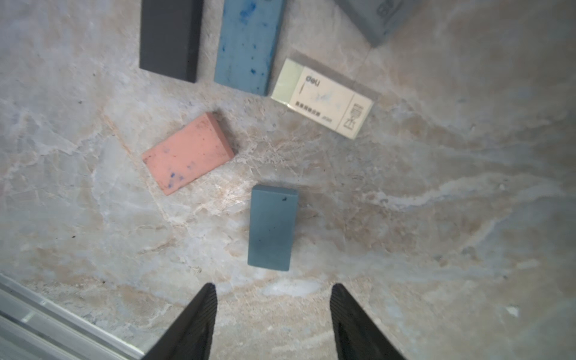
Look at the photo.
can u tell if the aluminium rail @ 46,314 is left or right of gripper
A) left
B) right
A
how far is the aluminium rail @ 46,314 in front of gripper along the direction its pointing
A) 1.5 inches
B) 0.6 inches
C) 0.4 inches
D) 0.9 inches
A
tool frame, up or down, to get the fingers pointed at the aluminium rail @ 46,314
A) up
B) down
B
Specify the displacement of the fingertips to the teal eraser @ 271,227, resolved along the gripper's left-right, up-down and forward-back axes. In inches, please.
Left 0.1 inches, up 0.7 inches and forward 1.0 inches
